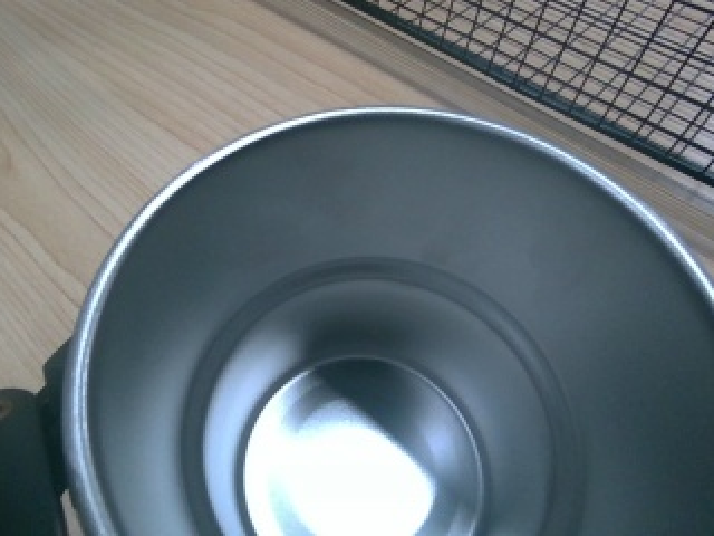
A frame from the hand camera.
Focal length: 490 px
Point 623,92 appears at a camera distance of 21.5 cm.
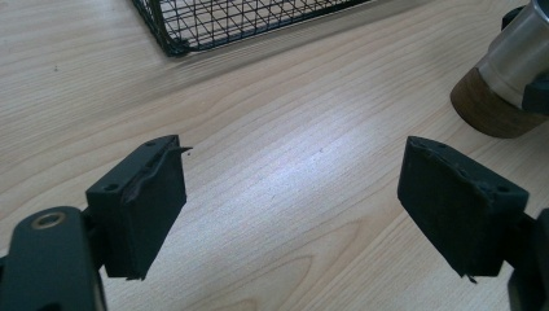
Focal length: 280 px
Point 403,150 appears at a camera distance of 21.0 cm.
